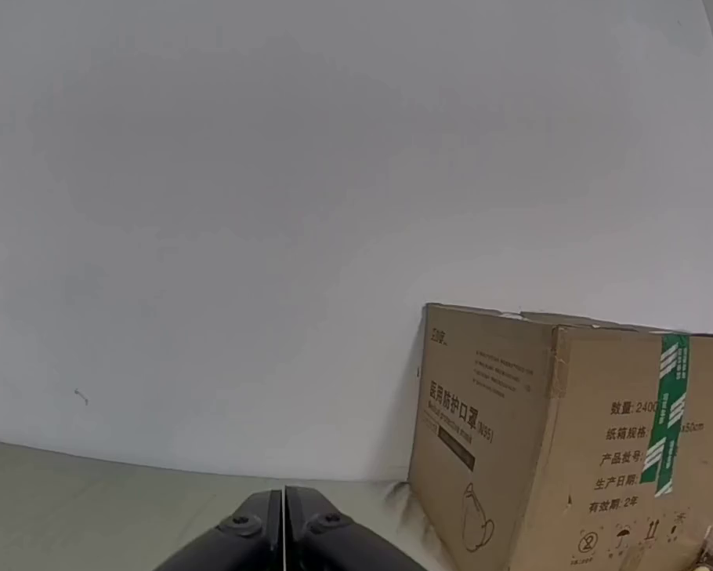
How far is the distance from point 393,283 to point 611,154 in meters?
0.894

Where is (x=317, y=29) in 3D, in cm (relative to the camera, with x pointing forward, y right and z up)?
(114.8, -9.1, 73.6)

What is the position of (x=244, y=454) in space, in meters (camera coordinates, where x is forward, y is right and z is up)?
(1.114, -0.292, -0.456)

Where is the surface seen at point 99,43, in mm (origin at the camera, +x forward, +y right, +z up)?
(1031, -723, 724)

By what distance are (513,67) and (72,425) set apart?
5.567ft

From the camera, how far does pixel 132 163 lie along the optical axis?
1058 mm

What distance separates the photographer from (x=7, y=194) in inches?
38.85

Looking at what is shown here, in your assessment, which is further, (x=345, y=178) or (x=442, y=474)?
(x=345, y=178)

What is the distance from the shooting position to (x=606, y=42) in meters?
1.340

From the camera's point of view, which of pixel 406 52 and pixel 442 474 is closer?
pixel 442 474

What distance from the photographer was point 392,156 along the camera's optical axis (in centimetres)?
118.5

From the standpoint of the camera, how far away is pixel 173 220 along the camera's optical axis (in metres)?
1.080

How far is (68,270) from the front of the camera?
1.027 meters

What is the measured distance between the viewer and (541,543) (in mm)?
598

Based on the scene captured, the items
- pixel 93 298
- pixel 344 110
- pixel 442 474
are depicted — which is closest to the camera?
pixel 442 474

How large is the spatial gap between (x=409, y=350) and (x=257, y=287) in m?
0.440

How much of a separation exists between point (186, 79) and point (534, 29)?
112.5cm

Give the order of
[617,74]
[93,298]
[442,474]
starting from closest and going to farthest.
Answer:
[442,474], [93,298], [617,74]

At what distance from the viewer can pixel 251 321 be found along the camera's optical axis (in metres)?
1.119

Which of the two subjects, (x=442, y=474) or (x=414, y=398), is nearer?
(x=442, y=474)

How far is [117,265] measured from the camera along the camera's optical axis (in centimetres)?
105.3

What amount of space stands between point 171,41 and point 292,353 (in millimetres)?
944

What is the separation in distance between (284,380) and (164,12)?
43.98 inches
